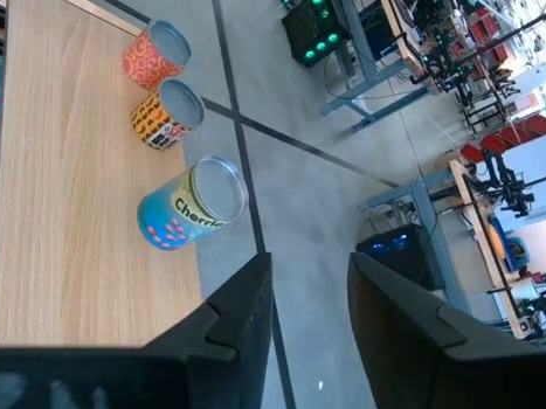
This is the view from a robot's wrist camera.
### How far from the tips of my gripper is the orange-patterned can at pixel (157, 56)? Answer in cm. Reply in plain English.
From the end effector fingertips to the orange-patterned can at pixel (157, 56) it is 39.5 cm.

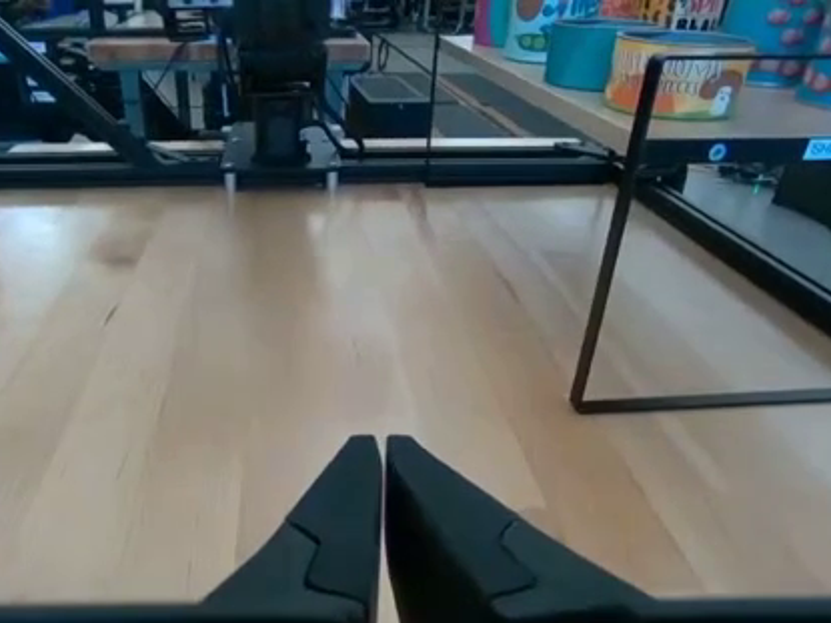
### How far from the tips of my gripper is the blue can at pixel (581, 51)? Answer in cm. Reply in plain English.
From the end effector fingertips to the blue can at pixel (581, 51) it is 34.6 cm.

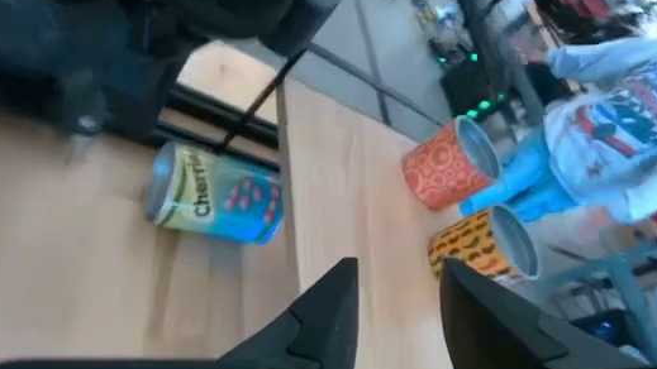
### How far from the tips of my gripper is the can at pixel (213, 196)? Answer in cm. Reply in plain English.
From the end effector fingertips to the can at pixel (213, 196) it is 24.7 cm.

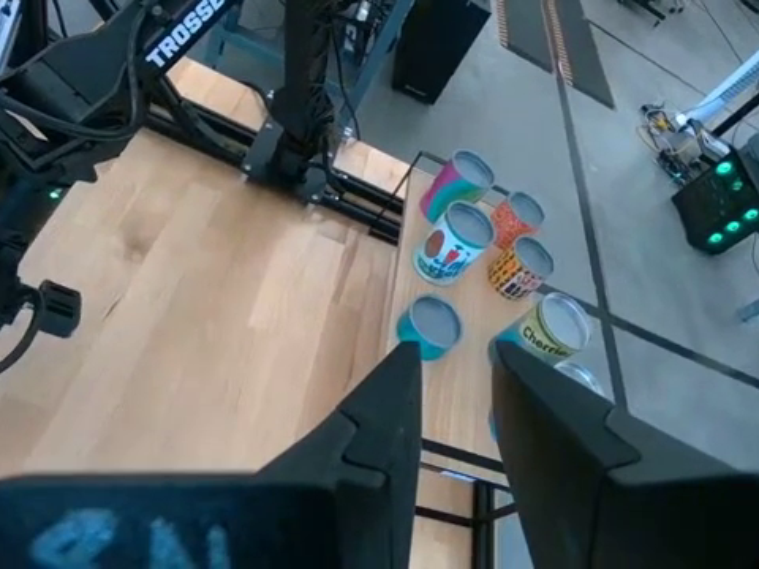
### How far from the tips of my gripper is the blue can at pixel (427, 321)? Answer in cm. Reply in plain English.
From the end effector fingertips to the blue can at pixel (427, 321) it is 42.1 cm.

